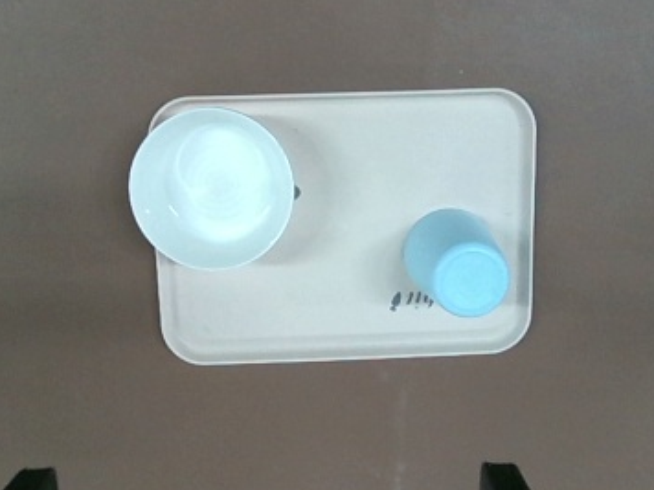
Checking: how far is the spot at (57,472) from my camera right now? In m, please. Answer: 0.613 meters.
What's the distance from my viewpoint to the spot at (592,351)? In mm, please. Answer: 611 millimeters.
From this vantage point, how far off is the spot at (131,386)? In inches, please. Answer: 23.6 inches.
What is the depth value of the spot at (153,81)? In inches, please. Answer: 21.4 inches.
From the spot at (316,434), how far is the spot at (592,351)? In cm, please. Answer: 24.5 centimeters.
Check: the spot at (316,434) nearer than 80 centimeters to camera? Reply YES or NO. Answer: YES.
